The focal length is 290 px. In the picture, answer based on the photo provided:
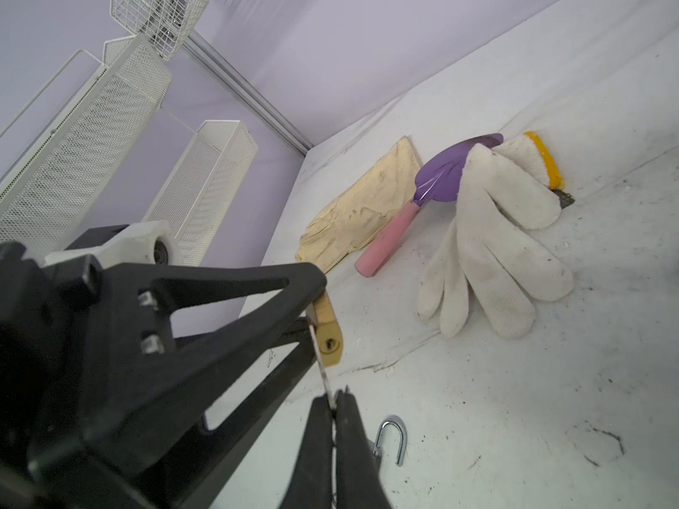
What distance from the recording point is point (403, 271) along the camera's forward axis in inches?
12.96

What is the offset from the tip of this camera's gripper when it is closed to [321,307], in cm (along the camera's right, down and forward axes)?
(-0.3, -2.8, 1.7)

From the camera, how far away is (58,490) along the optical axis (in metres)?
0.062

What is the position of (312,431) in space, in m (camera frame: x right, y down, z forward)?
(-0.007, 0.044, 0.077)

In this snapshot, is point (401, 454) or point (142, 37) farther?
point (142, 37)

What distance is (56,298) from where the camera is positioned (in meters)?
0.081

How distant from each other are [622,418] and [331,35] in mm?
585

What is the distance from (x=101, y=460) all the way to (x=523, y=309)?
25.0 centimetres

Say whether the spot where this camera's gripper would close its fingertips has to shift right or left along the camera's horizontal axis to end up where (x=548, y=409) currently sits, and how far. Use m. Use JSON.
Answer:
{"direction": "right", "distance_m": 0.140}

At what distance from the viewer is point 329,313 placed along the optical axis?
0.363ft

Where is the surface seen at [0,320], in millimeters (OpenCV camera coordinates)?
(-74, 13, 61)

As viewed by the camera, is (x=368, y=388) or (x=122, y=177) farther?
(x=122, y=177)

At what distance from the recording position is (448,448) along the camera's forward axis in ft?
0.728

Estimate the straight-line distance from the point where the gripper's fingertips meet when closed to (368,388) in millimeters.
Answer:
215

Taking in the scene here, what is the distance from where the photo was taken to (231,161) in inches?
19.26

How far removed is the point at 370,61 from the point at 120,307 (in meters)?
0.564

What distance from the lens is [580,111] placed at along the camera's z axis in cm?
26.5

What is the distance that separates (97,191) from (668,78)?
0.639m

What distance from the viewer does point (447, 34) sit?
437 millimetres

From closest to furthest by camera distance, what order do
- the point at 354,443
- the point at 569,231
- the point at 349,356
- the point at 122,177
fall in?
the point at 354,443, the point at 569,231, the point at 349,356, the point at 122,177

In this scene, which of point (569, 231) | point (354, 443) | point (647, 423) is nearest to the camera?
point (354, 443)

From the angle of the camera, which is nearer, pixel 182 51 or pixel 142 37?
pixel 142 37

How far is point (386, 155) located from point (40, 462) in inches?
17.55

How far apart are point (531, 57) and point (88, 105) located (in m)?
0.563

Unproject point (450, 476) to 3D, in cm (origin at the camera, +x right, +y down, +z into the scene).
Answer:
(8.0, 15.0, 21.4)

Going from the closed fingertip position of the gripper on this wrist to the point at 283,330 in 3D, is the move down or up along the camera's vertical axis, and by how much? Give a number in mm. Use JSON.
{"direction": "up", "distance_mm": 23}

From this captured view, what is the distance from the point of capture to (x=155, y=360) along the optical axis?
7.4cm
